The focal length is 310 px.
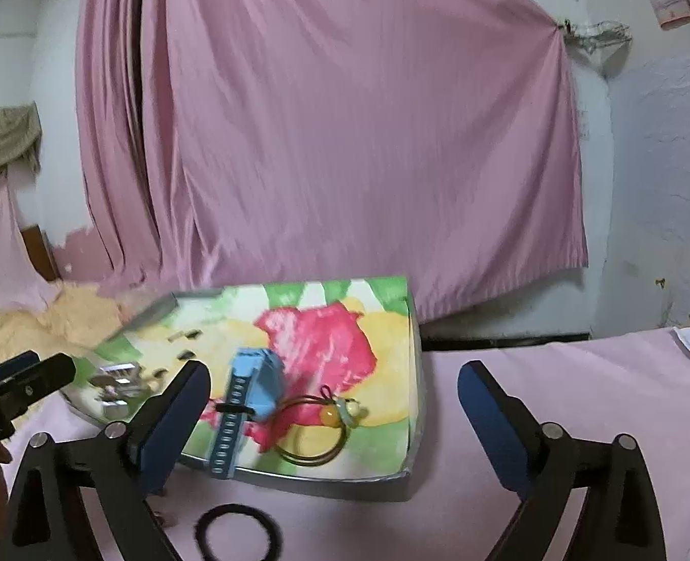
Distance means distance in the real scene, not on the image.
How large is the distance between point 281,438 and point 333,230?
819 mm

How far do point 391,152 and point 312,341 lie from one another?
750 mm

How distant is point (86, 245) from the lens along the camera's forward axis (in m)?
1.484

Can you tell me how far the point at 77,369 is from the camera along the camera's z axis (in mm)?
240

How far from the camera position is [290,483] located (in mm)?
152

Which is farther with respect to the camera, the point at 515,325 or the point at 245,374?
the point at 515,325

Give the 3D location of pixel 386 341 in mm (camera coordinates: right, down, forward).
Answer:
(43, 62, 310)

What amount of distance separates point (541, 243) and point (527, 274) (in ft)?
0.391

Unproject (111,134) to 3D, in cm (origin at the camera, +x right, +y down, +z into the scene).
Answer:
(-105.5, -66.6, 100.7)

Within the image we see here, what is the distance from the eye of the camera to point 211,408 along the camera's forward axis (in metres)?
0.240

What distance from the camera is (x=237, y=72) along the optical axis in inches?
33.23

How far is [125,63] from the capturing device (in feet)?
2.934

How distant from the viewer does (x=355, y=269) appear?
1.008 metres

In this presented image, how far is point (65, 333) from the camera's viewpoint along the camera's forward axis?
1.017m

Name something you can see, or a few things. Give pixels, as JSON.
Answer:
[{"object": "black hair band", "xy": [238, 536]}, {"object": "beaded hair tie", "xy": [318, 430]}]

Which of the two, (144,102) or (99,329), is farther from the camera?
(99,329)

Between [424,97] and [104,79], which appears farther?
[104,79]

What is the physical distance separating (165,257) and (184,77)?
695mm
